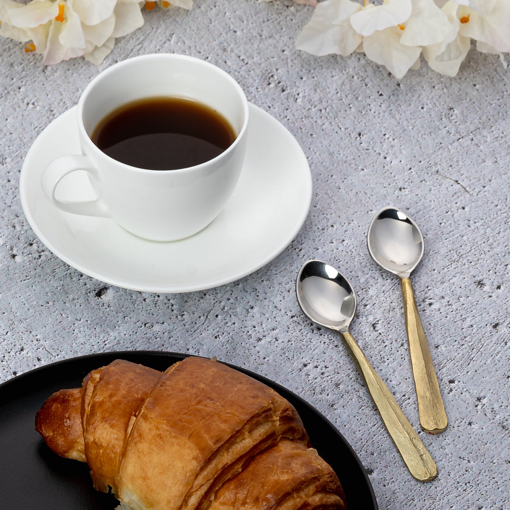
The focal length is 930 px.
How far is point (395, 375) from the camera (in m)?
0.45
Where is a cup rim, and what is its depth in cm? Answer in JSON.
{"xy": [155, 58], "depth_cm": 45.3}
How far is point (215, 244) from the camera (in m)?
0.45
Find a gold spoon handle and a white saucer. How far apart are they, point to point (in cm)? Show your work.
Gold spoon handle: at (421, 366), depth ≈ 44.4 cm
White saucer: at (189, 257), depth ≈ 44.6 cm
Difference in the image plane ≈ 12.3 cm
Depth difference = 44.6 − 44.4 = 0.2 cm
Distance = √(difference in the image plane² + depth difference²) = √(12.3² + 0.2²) = 12.3 cm
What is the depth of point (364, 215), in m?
0.50
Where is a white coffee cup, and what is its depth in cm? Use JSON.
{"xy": [155, 188], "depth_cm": 41.6}
